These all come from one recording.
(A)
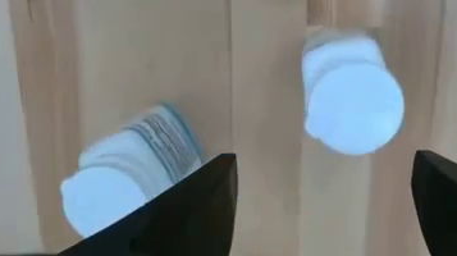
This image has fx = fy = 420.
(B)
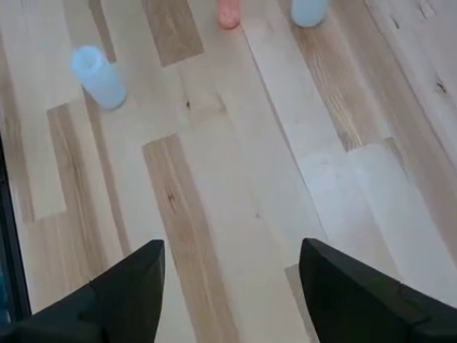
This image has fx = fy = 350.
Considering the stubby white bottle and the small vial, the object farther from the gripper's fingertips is the stubby white bottle.
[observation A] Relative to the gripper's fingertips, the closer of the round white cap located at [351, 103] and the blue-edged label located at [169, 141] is the round white cap.
